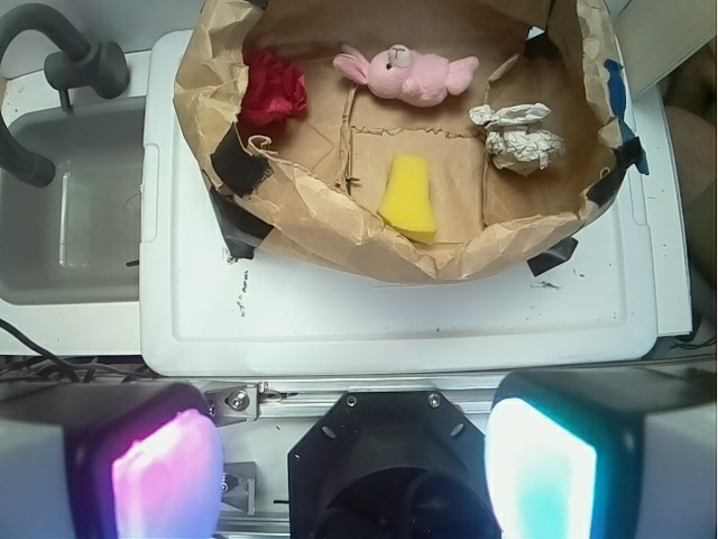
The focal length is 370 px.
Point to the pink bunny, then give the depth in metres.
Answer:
(410, 76), 0.267 metres

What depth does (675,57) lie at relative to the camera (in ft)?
0.783

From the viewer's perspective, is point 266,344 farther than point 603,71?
Yes

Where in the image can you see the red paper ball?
[272, 91]

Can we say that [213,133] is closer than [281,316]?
Yes

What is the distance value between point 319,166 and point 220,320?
0.474ft

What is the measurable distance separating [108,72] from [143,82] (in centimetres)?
3.0

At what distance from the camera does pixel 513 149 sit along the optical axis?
0.812 ft

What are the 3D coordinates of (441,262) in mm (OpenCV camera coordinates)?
(45, -6, 167)

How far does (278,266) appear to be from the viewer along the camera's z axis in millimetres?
294

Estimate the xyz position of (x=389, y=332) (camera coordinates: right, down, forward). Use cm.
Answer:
(3.7, 4.4, 28.5)

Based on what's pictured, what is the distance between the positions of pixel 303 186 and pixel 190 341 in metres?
0.185

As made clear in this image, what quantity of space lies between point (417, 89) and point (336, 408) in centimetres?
24.2

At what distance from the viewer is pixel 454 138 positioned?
29.0 centimetres

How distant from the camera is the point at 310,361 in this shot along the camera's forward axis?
286 millimetres

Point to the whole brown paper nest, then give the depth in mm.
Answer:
(338,225), 172 mm

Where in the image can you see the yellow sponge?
(406, 201)

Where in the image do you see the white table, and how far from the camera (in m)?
[393, 326], 0.285 m

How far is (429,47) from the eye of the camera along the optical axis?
296 mm

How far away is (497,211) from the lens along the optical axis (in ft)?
0.905

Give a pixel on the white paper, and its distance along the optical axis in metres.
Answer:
(516, 135), 0.246 metres

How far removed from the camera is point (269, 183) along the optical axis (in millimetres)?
175
